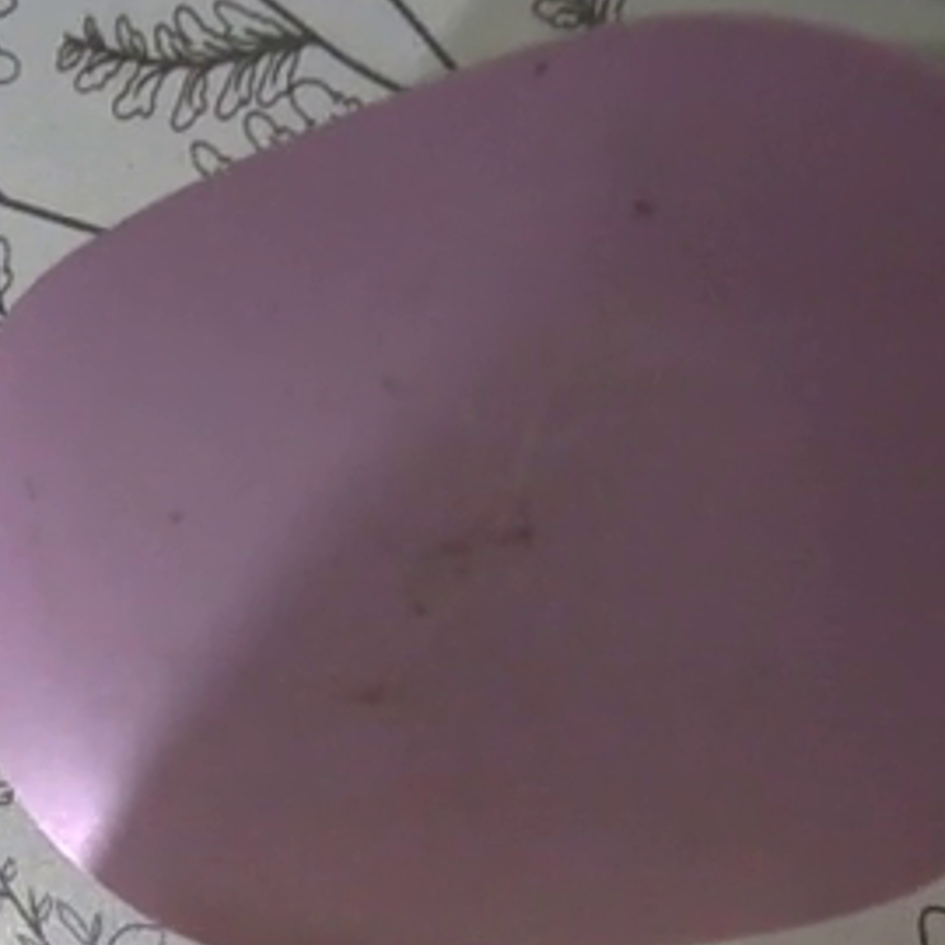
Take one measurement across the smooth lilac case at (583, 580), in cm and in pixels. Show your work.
True span ≈ 3.9 cm
Edges: (430, 90), (695, 938)
Span in the image = √((695 - 430)² + (938 - 90)²) = 888 px
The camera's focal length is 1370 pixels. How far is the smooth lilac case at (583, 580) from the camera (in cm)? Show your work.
Depth = focal length × true span / span in the image = 1370 × 3.9 / 888 = 6.0 cm
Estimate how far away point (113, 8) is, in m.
0.087
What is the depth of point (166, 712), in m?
0.067
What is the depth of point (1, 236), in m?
0.095
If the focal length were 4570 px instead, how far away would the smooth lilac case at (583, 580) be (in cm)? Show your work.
Depth = focal length × true span / span in the image = 4570 × 3.9 / 888 = 20.1 cm
